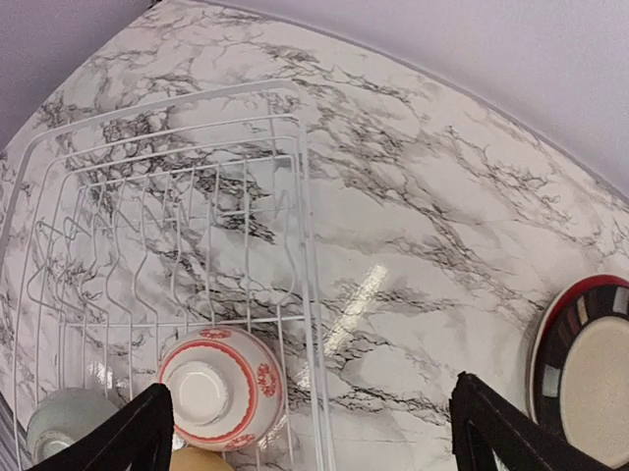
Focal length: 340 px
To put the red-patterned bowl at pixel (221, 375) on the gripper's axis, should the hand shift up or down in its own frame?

down

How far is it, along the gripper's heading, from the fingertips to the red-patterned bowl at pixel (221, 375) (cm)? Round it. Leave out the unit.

9

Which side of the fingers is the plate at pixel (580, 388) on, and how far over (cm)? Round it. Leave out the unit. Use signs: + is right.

28

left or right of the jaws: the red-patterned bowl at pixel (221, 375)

left

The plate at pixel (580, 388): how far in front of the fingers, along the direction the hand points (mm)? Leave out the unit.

86

